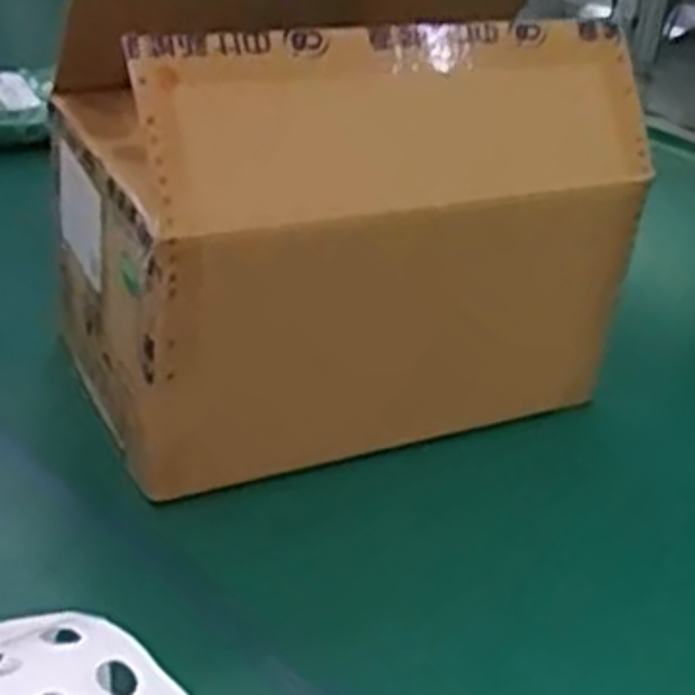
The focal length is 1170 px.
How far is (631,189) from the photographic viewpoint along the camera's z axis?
2.169 feet

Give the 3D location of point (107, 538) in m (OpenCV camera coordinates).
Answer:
(-0.126, 0.101, 0.626)

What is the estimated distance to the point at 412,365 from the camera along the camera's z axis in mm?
655

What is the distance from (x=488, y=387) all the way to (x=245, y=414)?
0.153 m

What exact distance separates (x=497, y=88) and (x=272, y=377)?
19.7 cm

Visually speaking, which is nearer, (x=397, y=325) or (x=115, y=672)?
(x=115, y=672)

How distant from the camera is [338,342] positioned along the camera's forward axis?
62.2cm

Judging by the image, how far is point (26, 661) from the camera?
480 mm

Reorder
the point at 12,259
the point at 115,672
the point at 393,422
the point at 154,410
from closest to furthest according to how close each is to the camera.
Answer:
1. the point at 115,672
2. the point at 154,410
3. the point at 393,422
4. the point at 12,259

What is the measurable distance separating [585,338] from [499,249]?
10.6 centimetres

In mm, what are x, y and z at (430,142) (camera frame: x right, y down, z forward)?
(44, -109, 622)

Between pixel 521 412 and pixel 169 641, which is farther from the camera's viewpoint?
pixel 521 412

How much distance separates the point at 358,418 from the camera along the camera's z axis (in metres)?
0.661

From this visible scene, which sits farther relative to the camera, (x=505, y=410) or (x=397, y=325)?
(x=505, y=410)

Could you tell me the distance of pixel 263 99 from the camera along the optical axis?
573 millimetres

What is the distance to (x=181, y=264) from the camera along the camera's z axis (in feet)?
1.805

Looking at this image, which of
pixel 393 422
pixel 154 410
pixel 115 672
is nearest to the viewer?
pixel 115 672

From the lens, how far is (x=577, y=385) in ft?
2.395

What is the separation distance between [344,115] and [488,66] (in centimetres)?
8.8

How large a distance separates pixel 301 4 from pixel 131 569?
0.323 m

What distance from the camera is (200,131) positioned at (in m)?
0.559

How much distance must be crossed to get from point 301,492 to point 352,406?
58 millimetres

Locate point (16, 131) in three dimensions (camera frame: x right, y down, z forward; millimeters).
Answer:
(-274, -179, 986)
